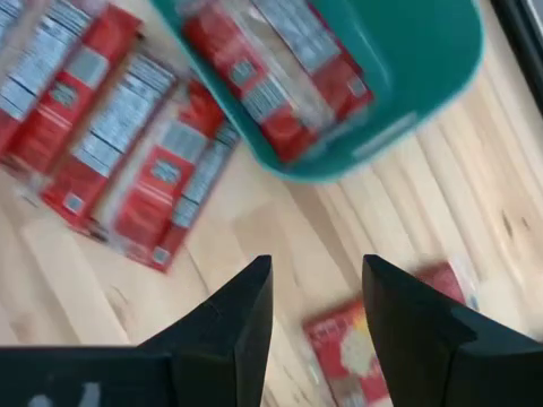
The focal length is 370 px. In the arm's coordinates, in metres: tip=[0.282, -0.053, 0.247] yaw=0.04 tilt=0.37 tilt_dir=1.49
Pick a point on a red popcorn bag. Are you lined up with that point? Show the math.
Red popcorn bag: at (87, 170)
Spot straight below the gripper: (284, 226)
Gap right in the image ≈ -0.173 m
Gap up in the image ≈ 0.051 m
Image right, in the arm's axes = (cos(yaw), sin(yaw)) = (cos(0.04), sin(0.04)) = (0.999, 0.040)
Image up, in the arm's axes = (-sin(yaw), cos(yaw)) = (-0.040, 0.999)
Move = gap right · image right + gap up · image up = -0.173 · (0.999, 0.040) + 0.051 · (-0.040, 0.999) = (-0.175, 0.044) m
Target = tip + move = (0.282, -0.053) + (-0.175, 0.044) = (0.107, -0.009) m
Length of the move = √((-0.175)² + 0.044²) = 0.180 m
Lined up (within 0.02 m)? 0.180 ≥ 0.02, so no
